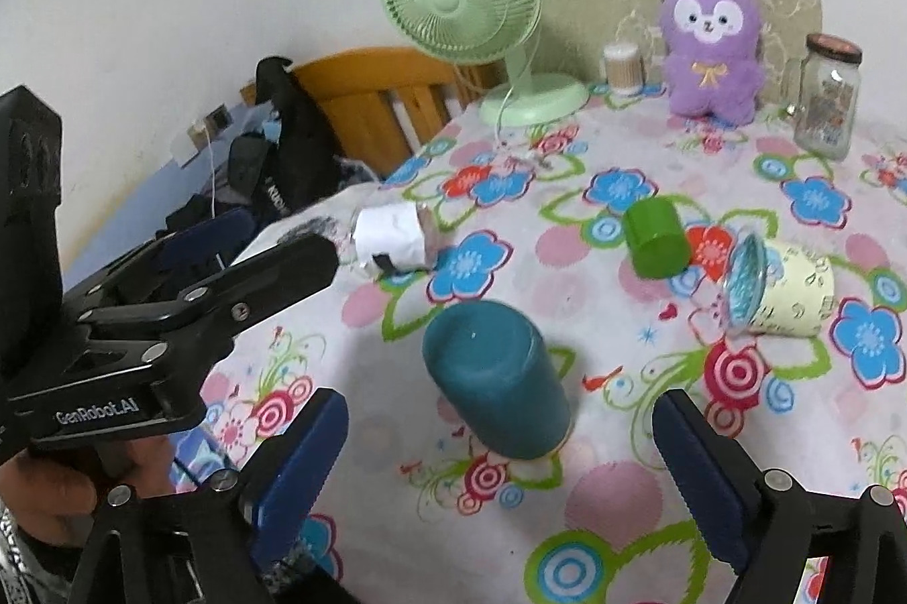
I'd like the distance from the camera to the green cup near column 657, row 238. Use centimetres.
29.2 centimeters
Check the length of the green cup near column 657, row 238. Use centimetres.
6.7 centimeters
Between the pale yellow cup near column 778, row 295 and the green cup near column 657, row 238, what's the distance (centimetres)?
10.2 centimeters
